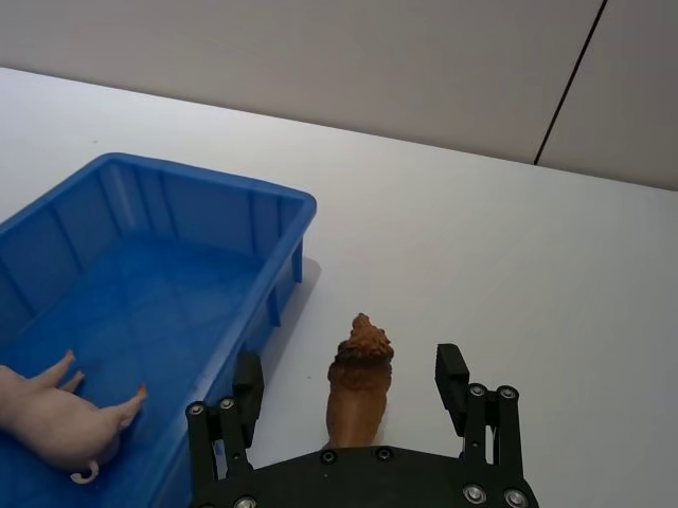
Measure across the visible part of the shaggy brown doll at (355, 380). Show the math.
Real size ≈ 3.4 cm
Edges: (327, 378), (390, 384)
Size in pixels = √((390 − 327)² + (384 − 378)²) = 63 px
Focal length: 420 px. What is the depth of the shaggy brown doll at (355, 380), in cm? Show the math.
Depth = focal length × real size / size in pixels = 420 × 3.4 / 63 = 22.7 cm
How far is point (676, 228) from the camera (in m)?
0.432
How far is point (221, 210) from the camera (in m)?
0.326
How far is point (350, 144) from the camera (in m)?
0.506
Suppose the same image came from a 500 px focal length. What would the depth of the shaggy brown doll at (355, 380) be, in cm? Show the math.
Depth = focal length × real size / size in pixels = 500 × 3.4 / 63 = 27.0 cm
